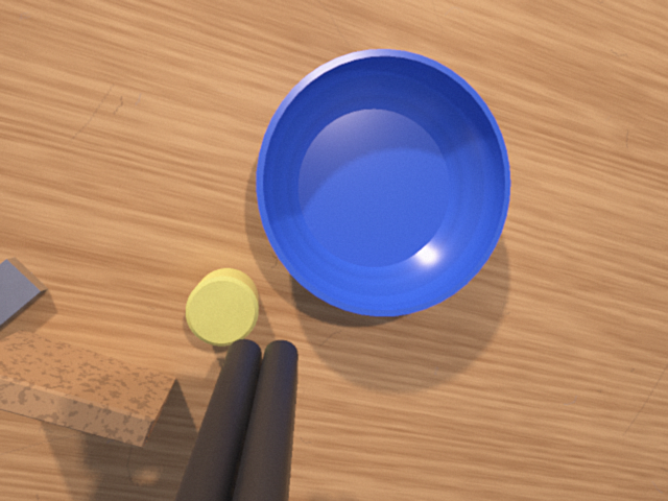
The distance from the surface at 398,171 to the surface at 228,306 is 91 mm.
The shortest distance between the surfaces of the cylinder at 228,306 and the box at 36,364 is 26 mm.
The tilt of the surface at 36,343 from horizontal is 90 deg.
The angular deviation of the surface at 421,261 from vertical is 51 deg.
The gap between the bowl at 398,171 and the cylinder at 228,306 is 15 mm.
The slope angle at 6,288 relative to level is 0 deg.
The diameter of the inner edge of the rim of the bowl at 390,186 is 97 mm.
